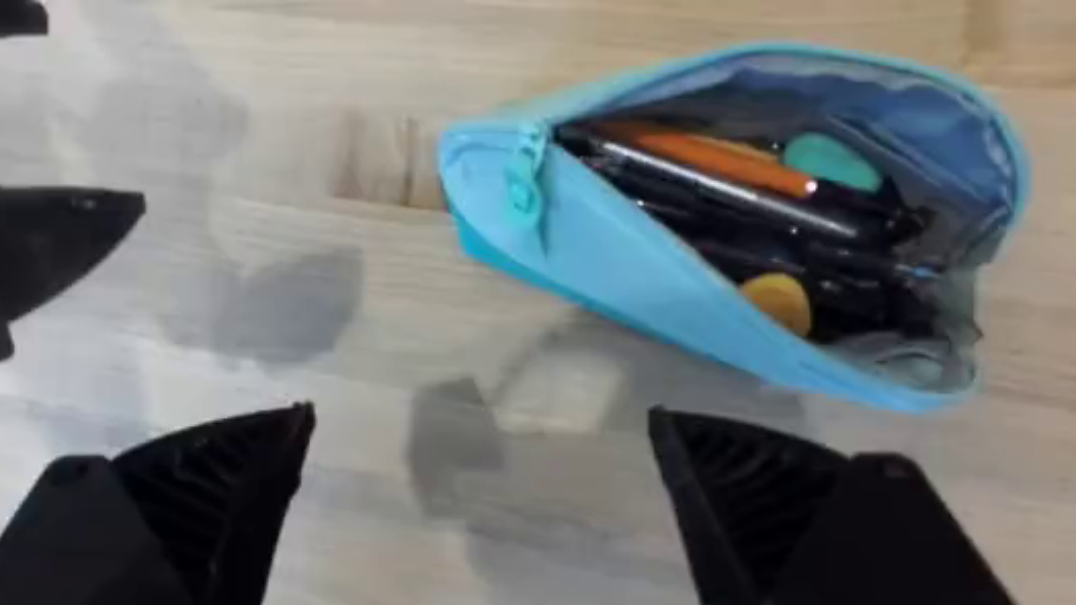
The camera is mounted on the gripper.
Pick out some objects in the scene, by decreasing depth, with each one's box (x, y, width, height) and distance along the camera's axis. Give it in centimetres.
- black pen: [584, 158, 355, 121]; 32.4 cm
- orange pen: [588, 119, 230, 80]; 32.3 cm
- yellow round object: [740, 273, 72, 65]; 31.8 cm
- black pen: [562, 127, 303, 115]; 31.7 cm
- light blue pencil case: [439, 43, 590, 369]; 29.2 cm

